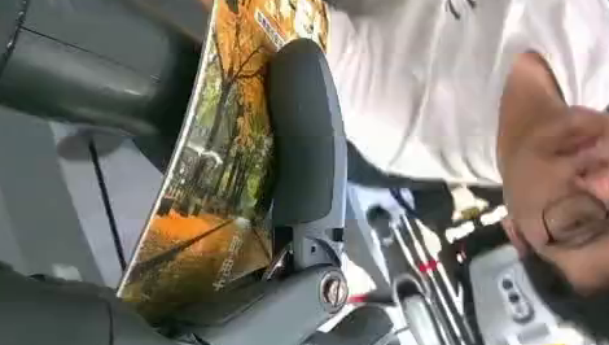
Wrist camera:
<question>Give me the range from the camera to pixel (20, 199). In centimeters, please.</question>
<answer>105.8 cm</answer>
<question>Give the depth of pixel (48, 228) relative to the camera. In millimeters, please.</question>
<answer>1083 mm</answer>
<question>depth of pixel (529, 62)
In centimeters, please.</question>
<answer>73.5 cm</answer>
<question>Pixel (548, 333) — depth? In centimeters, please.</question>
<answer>159.6 cm</answer>
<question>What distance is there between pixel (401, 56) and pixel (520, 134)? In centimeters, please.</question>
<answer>16.8 cm</answer>
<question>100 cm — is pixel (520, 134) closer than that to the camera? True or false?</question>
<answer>true</answer>
